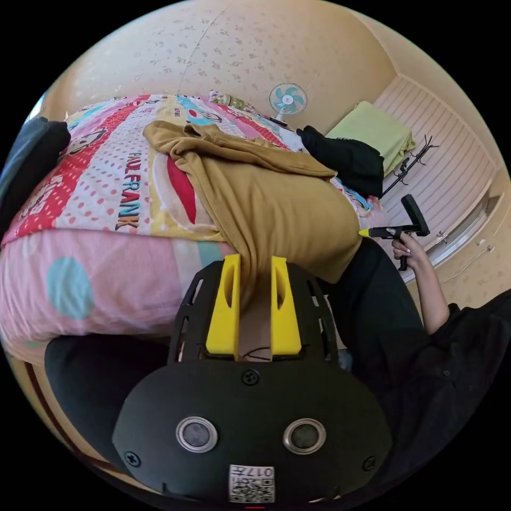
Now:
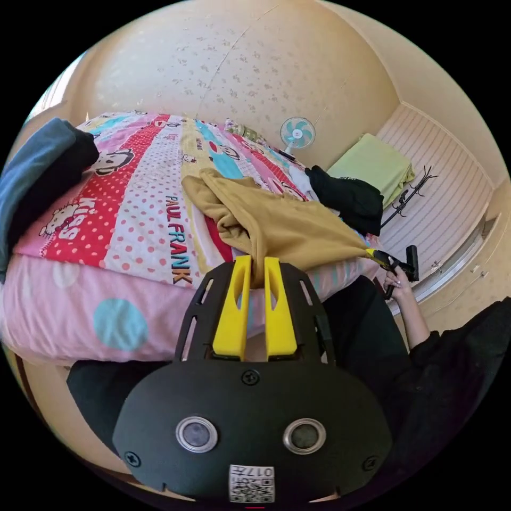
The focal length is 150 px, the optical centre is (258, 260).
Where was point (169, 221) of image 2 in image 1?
[126, 173]
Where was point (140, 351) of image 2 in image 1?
[91, 318]
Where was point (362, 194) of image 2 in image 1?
[360, 153]
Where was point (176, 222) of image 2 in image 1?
[134, 173]
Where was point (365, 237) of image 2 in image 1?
[367, 200]
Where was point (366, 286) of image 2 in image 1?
[371, 249]
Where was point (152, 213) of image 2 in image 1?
[111, 170]
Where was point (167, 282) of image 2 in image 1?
[110, 230]
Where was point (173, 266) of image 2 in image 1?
[121, 214]
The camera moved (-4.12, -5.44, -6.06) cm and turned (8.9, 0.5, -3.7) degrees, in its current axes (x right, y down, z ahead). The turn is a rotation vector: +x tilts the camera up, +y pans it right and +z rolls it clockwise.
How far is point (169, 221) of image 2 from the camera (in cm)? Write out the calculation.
Match in image 1: (126, 173)
Lens distortion: too large to triangulate
Depth by eye ≈ 23.8 cm
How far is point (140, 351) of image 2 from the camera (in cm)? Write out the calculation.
Match in image 1: (91, 318)
Lens distortion: too large to triangulate
Depth by eye ≈ 14.6 cm
